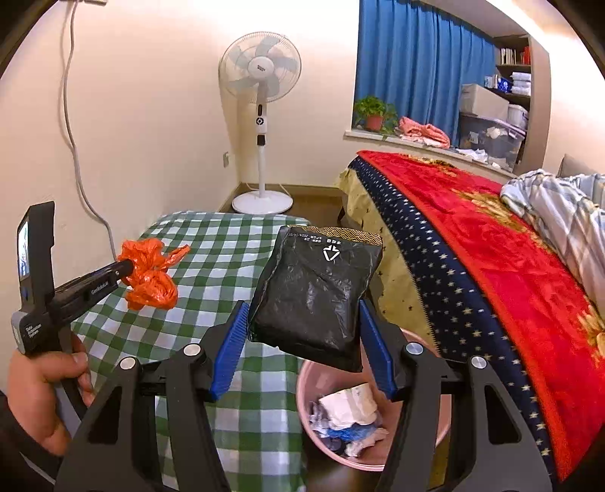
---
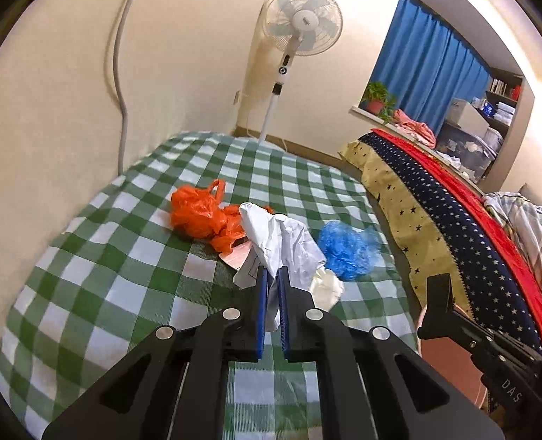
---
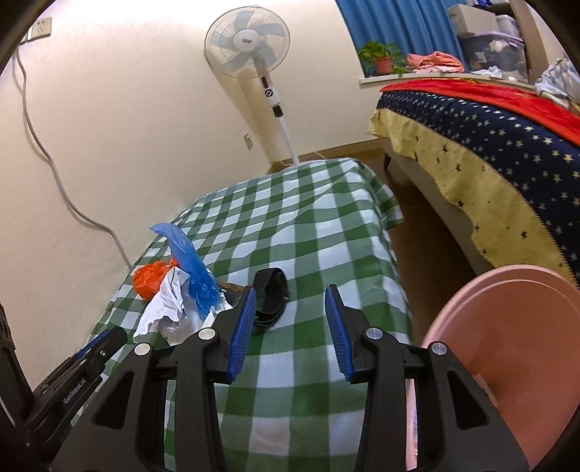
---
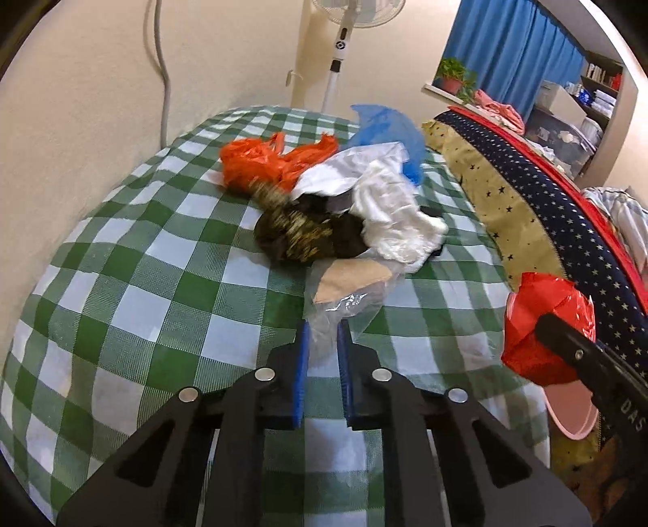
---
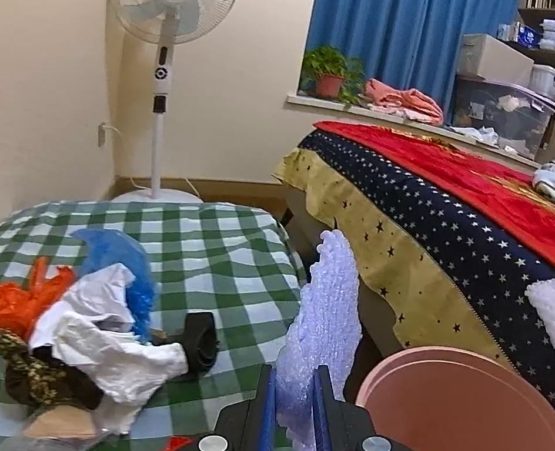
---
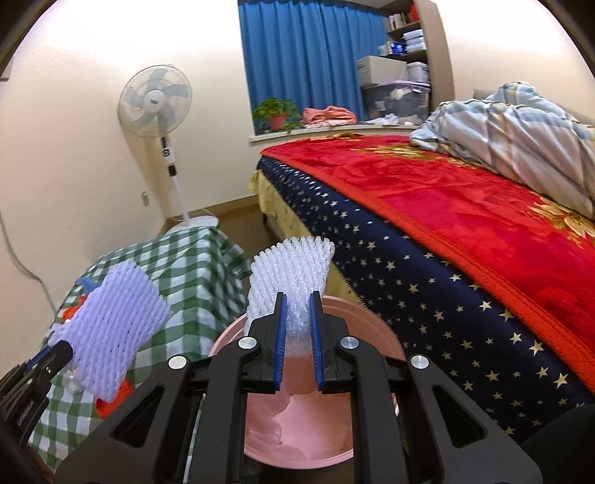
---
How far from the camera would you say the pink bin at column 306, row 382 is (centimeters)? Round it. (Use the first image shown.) 30 cm
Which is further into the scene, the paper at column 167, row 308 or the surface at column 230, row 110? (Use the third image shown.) The surface at column 230, row 110
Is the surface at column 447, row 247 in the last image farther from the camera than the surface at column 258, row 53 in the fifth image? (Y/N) N
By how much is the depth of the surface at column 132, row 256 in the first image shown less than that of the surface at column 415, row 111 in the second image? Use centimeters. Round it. 148 cm
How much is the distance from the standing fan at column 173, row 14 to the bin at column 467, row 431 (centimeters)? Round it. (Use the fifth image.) 137 cm
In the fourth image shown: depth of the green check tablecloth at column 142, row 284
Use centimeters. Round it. 13 cm
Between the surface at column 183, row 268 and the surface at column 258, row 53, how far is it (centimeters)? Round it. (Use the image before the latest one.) 131 cm
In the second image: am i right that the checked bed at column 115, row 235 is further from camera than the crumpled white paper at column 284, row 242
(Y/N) Y
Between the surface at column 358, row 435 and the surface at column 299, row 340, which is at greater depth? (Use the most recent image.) The surface at column 299, row 340
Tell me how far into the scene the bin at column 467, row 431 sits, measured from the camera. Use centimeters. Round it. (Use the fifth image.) 35 cm
